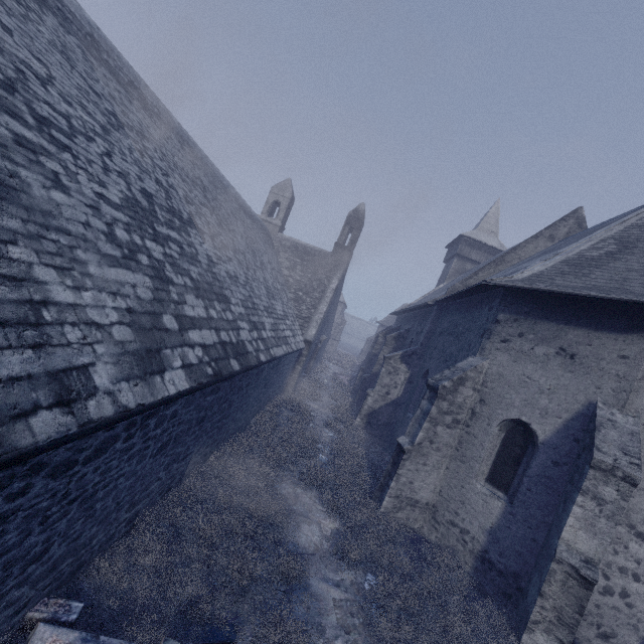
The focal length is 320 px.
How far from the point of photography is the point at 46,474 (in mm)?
2939

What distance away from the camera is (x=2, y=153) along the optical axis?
11.4 ft

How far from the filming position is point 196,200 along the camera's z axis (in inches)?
380

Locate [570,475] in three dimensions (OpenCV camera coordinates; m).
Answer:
(5.22, 3.23, 6.78)

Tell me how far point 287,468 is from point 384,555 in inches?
127

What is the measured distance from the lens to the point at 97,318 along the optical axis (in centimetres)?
361

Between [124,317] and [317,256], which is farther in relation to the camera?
[317,256]

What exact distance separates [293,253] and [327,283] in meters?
3.60

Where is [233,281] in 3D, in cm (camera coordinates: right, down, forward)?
(-255, -118, 934)

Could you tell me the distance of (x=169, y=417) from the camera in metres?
4.93

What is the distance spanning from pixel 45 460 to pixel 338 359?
40.2m

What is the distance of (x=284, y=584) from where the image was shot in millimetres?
5492

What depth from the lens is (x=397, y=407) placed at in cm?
1524

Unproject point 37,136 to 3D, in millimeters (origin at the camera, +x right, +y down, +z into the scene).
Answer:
(-3683, -2405, 4172)

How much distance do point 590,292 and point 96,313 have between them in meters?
9.23

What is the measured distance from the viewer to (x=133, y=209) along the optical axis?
5.64 metres

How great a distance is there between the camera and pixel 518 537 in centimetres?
723

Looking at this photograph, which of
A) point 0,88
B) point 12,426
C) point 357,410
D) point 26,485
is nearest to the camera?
point 12,426

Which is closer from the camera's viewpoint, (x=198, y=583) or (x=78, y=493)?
(x=78, y=493)

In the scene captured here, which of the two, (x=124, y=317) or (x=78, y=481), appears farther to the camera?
(x=124, y=317)

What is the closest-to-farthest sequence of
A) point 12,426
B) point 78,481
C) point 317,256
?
point 12,426 → point 78,481 → point 317,256

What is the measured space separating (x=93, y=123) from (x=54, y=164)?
227 centimetres

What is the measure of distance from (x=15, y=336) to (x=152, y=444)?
8.76 ft
